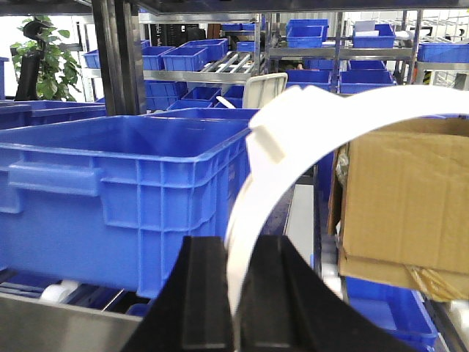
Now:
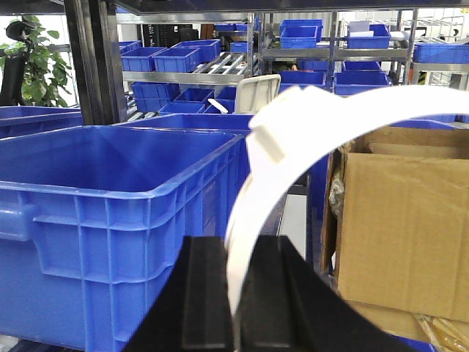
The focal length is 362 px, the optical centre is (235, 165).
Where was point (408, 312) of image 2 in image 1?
[401, 264]
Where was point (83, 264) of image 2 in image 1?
[140, 215]
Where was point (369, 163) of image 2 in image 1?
[369, 139]
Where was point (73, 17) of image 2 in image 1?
[100, 17]
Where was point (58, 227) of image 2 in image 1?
[121, 186]
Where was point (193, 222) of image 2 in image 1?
[221, 192]
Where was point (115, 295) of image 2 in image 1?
[164, 241]
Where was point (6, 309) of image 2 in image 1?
[72, 256]
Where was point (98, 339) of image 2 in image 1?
[149, 279]
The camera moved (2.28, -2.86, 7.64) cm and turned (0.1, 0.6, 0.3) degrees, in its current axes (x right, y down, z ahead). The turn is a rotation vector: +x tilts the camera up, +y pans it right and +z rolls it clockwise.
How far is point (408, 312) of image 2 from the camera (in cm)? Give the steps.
Same point in image 1: (401, 264)
Lens distortion: small
Corrected for the turn = (401, 264) rotated by (-0.1, -0.6, -0.3) degrees = (397, 263)
Shift in y = 263 − 312 = -49 px
Pixels from centre = 263 − 165 = 98 px
Depth = (focal length × move down − pixels from centre × move ahead) ÷ shift = (362 × (-2.86) − 98 × 7.64) ÷ (-49) = (-1035.32 − 748.72) ÷ (-49) = -1784.04 ÷ (-49) = 36.4 cm
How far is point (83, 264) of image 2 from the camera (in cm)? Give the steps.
Same point in image 1: (140, 215)
Lens distortion: small
Corrected for the turn = (140, 215) rotated by (-0.1, -0.6, -0.3) degrees = (136, 216)
Shift in x = 136 − 83 = 53 px
Pixels from centre = 136 − 235 = -99 px
Depth = (focal length × move right − pixels from centre × move ahead) ÷ shift = (362 × 2.28 − (-99) × 7.64) ÷ 53 = (825.36 − (-756.36)) ÷ 53 = 1581.72 ÷ 53 = 29.8 cm
